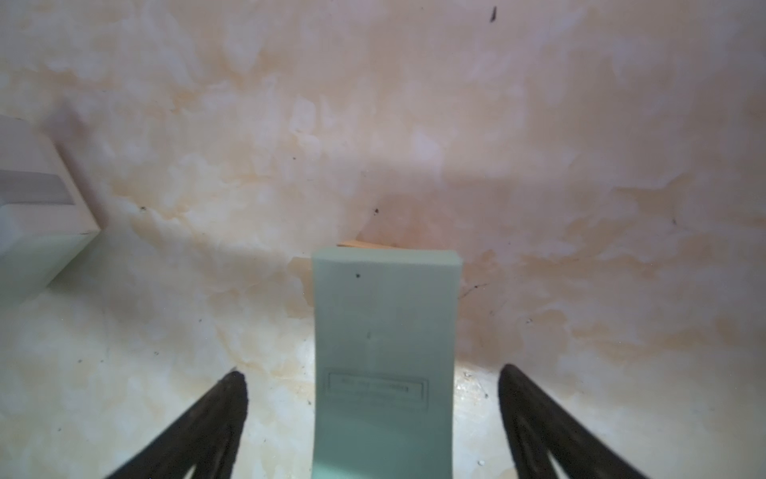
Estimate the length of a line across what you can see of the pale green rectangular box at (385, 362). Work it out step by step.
Physical size: about 4.8 cm
Opposite edges: (315, 362), (454, 363)
Size in the image = sqrt((454 - 315)^2 + (363 - 362)^2) = 139 px
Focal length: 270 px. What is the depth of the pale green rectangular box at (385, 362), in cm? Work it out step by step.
Depth = focal length * physical size / size in the image = 270 * 4.8 / 139 = 9.3 cm
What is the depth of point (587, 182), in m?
0.117
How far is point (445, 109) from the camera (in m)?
0.126
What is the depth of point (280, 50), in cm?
14.0
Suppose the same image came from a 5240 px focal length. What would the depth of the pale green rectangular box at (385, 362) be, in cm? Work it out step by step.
Depth = focal length * physical size / size in the image = 5240 * 4.8 / 139 = 180.9 cm
